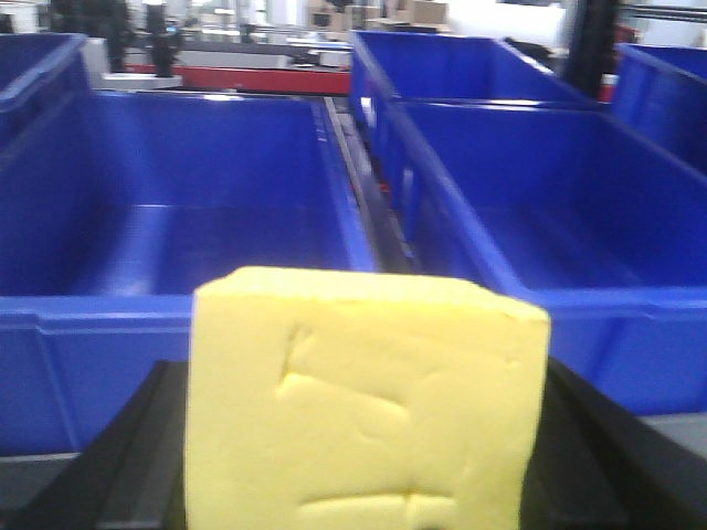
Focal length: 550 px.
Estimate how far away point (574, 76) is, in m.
1.167
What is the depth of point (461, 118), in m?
0.837
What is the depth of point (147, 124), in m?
0.797
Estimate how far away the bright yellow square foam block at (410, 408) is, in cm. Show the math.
True span ≈ 5.3 cm
Opposite edges: (187, 396), (540, 415)
Span in pixels = sqrt((540 - 187)^2 + (415 - 396)^2) = 354 px
Depth = focal length * true span / span in pixels = 550 * 5.3 / 354 = 8.2 cm
